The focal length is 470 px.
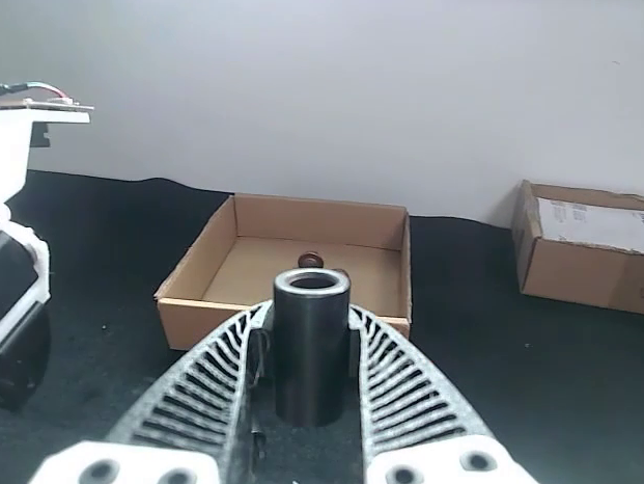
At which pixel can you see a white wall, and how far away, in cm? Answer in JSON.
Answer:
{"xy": [409, 88], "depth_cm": 42.2}

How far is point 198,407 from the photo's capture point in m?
0.091

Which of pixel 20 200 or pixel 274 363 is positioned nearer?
pixel 274 363

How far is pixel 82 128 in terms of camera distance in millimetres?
528

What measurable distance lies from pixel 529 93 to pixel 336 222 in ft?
0.646

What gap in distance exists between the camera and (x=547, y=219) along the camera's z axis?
15.67 inches

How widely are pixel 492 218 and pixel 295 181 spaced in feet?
0.661

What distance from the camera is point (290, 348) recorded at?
117 millimetres

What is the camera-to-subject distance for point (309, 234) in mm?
423

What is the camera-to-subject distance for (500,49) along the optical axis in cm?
39.1

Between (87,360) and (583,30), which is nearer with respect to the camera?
(87,360)

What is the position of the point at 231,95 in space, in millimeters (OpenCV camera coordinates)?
(-89, -145, 466)

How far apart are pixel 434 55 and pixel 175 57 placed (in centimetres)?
24.7

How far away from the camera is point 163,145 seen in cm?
51.3

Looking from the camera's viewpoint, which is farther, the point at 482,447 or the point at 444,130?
the point at 444,130

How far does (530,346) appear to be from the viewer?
0.316 m

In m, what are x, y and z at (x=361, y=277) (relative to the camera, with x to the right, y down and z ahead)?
(0.032, 0.029, 0.381)

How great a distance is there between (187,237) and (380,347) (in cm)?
35.4
